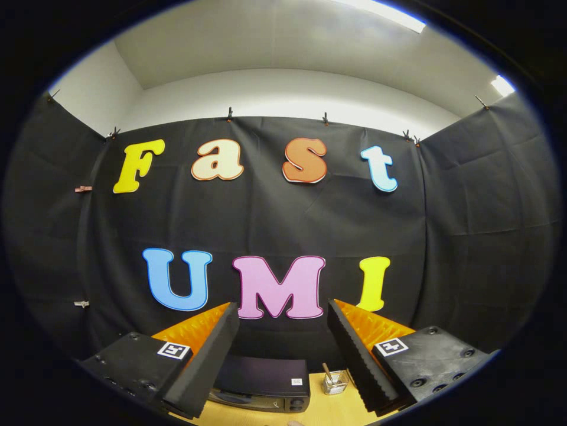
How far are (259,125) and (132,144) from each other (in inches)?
29.42

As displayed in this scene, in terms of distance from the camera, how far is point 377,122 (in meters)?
1.025

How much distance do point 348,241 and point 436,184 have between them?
0.643 metres

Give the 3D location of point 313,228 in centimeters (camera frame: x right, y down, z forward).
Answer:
(11.7, 7.0, 75.2)

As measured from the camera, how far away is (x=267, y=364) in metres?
0.448

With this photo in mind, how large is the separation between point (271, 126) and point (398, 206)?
76.1 centimetres

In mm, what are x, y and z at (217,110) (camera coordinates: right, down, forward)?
(-387, -693, 937)

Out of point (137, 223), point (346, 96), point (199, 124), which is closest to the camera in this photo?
point (137, 223)

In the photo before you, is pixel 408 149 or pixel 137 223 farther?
pixel 408 149

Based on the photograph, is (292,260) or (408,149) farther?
(408,149)

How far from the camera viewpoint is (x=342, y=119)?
39.13 inches

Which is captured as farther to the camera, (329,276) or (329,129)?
(329,129)

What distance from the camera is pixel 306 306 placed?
66.3 cm

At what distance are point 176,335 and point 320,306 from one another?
71.2 cm

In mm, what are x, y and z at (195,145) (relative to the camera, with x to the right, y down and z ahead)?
(-422, -379, 816)

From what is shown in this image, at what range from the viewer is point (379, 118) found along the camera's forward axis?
1.043 meters

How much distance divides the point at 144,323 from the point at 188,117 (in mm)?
1278

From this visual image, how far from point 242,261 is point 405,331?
674mm

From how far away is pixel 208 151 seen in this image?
0.813 meters

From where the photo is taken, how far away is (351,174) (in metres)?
0.837

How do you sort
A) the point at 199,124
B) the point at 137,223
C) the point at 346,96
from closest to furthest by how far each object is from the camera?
the point at 137,223
the point at 199,124
the point at 346,96

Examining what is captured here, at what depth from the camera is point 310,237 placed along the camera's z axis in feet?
2.430

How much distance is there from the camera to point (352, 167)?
2.784ft
